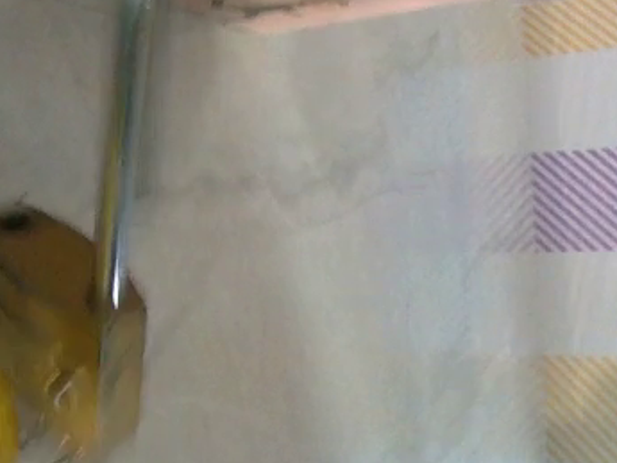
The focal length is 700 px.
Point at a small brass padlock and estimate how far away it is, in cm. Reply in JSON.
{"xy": [49, 333], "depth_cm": 9.4}
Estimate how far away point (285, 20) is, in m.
0.181
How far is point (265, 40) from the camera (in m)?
0.203
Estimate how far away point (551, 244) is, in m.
0.614
